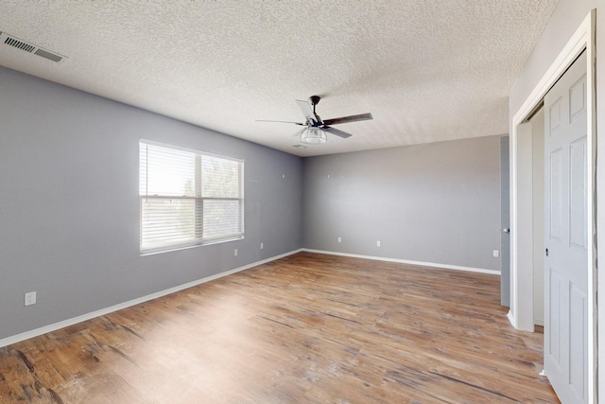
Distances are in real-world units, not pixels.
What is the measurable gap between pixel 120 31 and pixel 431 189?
5272 mm

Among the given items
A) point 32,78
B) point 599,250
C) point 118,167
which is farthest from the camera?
point 118,167

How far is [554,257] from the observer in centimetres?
162

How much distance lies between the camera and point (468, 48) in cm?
196

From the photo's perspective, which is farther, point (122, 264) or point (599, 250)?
point (122, 264)

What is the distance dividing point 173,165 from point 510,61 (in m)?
4.17

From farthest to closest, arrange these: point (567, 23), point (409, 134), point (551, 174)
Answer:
point (409, 134) → point (551, 174) → point (567, 23)

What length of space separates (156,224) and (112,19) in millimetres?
2517

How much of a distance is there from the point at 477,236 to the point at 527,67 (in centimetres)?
340

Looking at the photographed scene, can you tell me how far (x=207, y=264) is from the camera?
411 centimetres

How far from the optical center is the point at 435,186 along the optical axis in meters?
5.00

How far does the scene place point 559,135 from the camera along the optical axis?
4.91 feet

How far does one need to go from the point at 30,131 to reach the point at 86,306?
1.90m

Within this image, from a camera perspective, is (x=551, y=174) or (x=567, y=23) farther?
(x=551, y=174)

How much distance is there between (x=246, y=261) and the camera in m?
4.91

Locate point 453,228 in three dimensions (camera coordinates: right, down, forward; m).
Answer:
(3.03, 0.53, 4.84)

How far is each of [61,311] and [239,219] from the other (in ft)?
9.07

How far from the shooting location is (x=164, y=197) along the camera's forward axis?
350 centimetres

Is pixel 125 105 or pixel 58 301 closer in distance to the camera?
pixel 58 301

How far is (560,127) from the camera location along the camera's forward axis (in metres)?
1.49

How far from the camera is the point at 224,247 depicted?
4434 mm

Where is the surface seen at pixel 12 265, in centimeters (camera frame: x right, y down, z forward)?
(-271, 59, 226)

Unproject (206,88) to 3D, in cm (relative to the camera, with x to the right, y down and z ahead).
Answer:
(-106, -125, 265)
